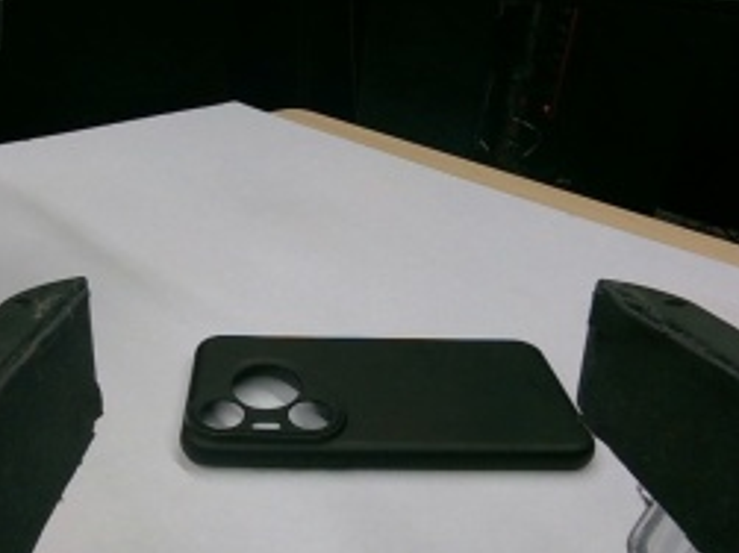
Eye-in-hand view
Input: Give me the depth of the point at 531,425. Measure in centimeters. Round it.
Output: 27 cm
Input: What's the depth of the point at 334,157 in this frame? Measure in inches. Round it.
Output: 22 in
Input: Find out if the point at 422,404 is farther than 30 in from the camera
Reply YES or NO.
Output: NO
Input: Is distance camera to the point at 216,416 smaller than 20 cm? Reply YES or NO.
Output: NO
